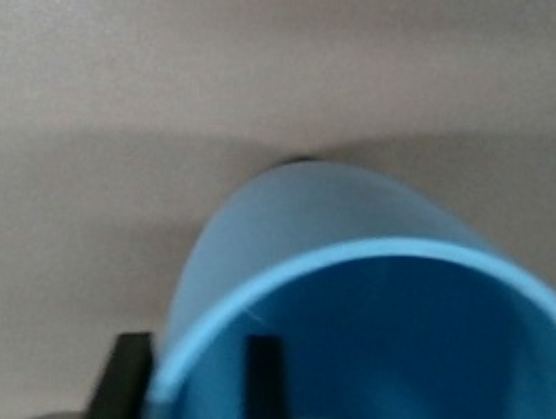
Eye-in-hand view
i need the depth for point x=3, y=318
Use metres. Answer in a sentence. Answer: The camera is separated from point x=3, y=318 by 0.234 metres.
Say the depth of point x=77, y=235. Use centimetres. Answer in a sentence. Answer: Relative to the camera, point x=77, y=235 sits at a depth of 22.8 centimetres.
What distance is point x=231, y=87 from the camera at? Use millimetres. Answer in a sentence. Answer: Point x=231, y=87 has a depth from the camera of 217 millimetres.
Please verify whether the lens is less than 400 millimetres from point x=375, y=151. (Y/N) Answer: Y
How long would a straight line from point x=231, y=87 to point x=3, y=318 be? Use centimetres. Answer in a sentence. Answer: The distance from point x=231, y=87 to point x=3, y=318 is 9.2 centimetres.
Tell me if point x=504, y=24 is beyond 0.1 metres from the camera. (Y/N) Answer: Y
